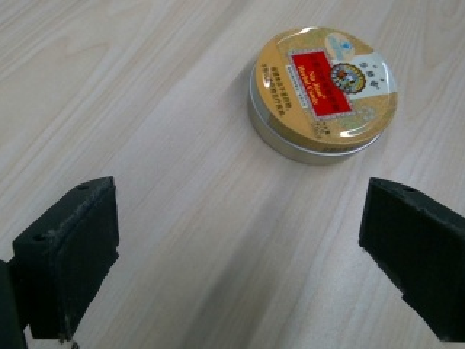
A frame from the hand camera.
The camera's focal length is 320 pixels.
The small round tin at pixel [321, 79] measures 7 centimeters across.
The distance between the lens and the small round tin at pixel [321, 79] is 15 centimeters.
